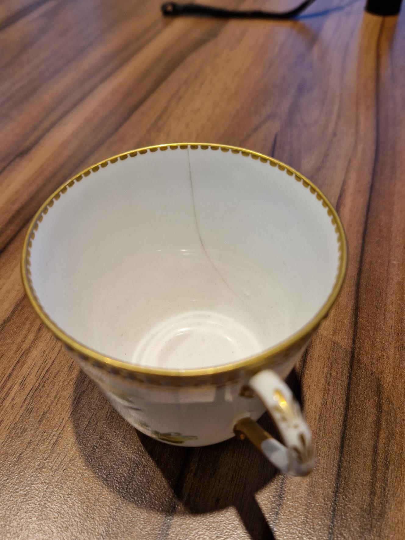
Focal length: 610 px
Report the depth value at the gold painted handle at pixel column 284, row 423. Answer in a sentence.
The depth of the gold painted handle at pixel column 284, row 423 is 151 millimetres.
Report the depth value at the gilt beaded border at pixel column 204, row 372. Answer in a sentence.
The depth of the gilt beaded border at pixel column 204, row 372 is 155 millimetres.
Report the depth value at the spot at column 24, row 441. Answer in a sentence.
The depth of the spot at column 24, row 441 is 211 millimetres.
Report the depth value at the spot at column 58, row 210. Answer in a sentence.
The depth of the spot at column 58, row 210 is 212 millimetres.
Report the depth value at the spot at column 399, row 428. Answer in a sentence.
The depth of the spot at column 399, row 428 is 211 millimetres.
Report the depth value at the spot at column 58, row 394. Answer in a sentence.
The depth of the spot at column 58, row 394 is 223 millimetres.
